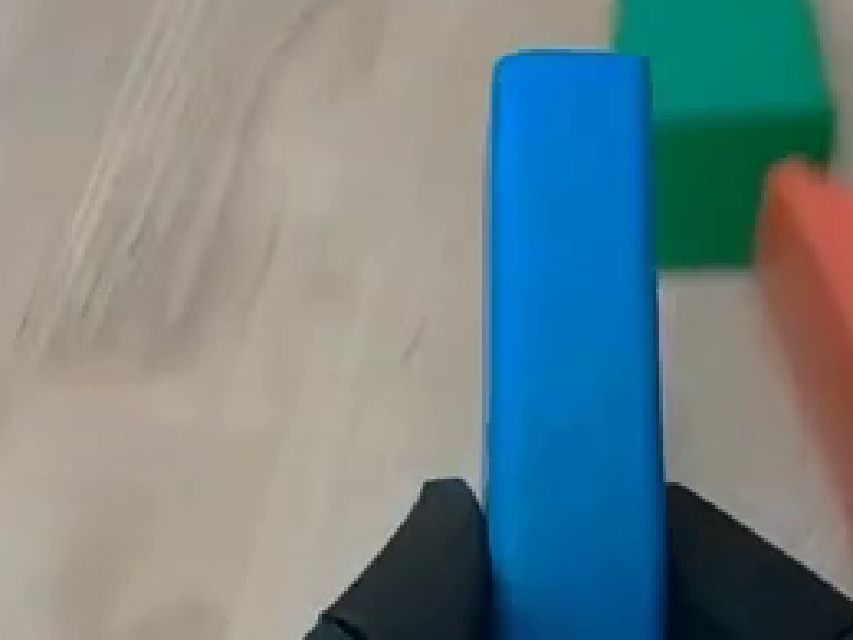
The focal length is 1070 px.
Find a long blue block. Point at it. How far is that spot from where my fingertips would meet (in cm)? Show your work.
Where the fingertips would meet: at (547, 555), depth ≈ 11.0 cm
Long blue block: at (575, 467), depth ≈ 8.7 cm
Forward = object depth − fingertip depth = 8.7 − 11.0 = -2.3 cm
Right of the fingertips ≈ 0.0 cm
Down from the fingertips ≈ -1.1 cm
Distance = √(forward² + right² + down²) = √((-2.3)² + 0.0² + (-1.1)²) = 2.5 cm
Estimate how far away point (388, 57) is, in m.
0.182
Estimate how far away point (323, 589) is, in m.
0.149
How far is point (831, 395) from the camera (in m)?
0.132
